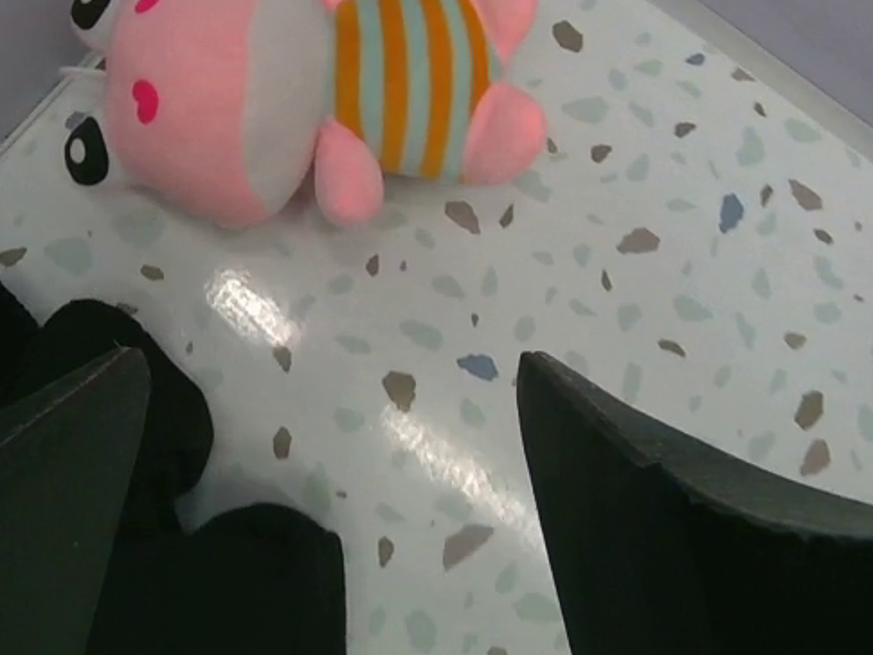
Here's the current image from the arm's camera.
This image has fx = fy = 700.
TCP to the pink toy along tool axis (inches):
6
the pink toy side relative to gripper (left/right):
left
